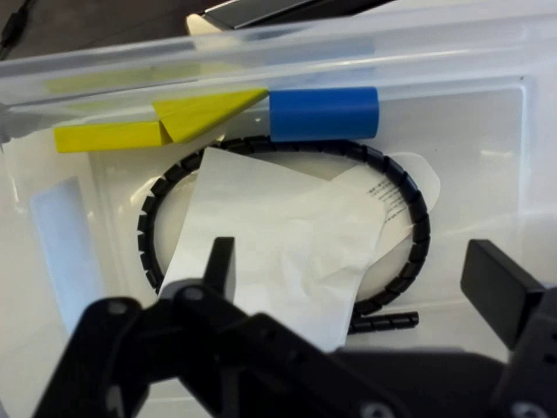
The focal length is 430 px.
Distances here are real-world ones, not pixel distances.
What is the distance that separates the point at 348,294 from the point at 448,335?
80 mm

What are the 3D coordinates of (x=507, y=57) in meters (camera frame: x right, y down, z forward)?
(0.136, -0.090, 0.256)

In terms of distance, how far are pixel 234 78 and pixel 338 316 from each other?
0.170m

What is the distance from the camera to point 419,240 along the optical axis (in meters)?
0.281

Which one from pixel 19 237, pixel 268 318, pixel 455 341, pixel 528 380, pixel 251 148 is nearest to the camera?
pixel 528 380

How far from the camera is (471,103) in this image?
263 millimetres

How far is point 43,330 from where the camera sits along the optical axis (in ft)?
0.740

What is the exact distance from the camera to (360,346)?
0.999ft

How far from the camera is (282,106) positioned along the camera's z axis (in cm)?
23.9

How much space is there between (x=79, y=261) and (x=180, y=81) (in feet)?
0.427

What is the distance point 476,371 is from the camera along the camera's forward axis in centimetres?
9.1

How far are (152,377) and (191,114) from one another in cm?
15.3

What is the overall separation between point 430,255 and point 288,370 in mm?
231

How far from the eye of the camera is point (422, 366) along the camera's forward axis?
0.302 ft

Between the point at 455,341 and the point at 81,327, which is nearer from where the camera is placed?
the point at 81,327

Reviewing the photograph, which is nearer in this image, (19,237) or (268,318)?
(268,318)

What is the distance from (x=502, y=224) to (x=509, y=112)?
0.238ft

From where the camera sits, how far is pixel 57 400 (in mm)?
78

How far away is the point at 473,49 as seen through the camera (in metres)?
0.255

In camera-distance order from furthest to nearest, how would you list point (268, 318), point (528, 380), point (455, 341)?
point (455, 341)
point (268, 318)
point (528, 380)

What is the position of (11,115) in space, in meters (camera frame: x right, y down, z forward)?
(-0.152, -0.053, 0.239)

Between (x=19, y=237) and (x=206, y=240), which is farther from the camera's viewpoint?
(x=206, y=240)

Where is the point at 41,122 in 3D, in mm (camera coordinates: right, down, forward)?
(-137, -50, 244)
